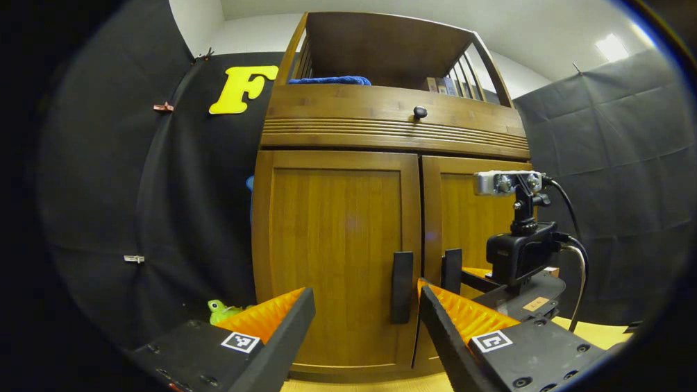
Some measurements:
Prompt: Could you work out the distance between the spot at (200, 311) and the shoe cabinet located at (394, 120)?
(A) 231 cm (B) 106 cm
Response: (B)

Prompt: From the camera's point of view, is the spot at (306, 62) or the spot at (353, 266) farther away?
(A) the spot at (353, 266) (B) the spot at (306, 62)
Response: (B)

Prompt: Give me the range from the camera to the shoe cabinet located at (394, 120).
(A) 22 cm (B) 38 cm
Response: (B)

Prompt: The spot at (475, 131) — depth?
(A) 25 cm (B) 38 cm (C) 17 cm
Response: (B)

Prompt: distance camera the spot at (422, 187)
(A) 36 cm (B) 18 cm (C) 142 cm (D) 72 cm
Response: (A)

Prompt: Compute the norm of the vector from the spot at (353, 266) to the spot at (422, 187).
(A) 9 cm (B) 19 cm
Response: (B)

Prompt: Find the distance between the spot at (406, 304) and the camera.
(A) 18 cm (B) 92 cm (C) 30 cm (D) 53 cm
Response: (C)

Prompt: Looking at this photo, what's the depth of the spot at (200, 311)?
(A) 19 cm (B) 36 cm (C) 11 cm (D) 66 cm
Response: (D)

